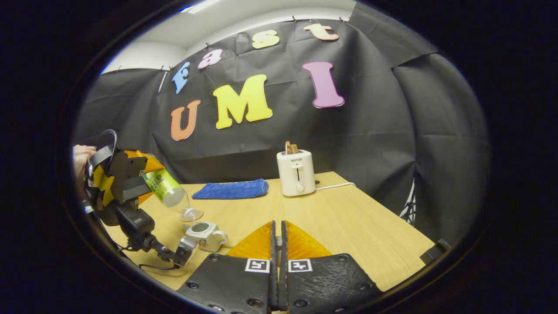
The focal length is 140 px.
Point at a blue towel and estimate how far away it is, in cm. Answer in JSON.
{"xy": [253, 189], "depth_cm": 56.8}
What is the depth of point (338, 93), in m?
0.558
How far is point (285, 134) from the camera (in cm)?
67.8
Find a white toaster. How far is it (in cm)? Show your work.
Position in the image: (295, 165)
Endpoints: (279, 175), (313, 170)
Size in the image = √((313 - 279)² + (175 - 170)²) = 34 px
Actual size ≈ 12.0 cm
Depth = focal length × actual size / size in the image = 140 × 12.0 / 34 = 49.4 cm
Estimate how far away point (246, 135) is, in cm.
72.2
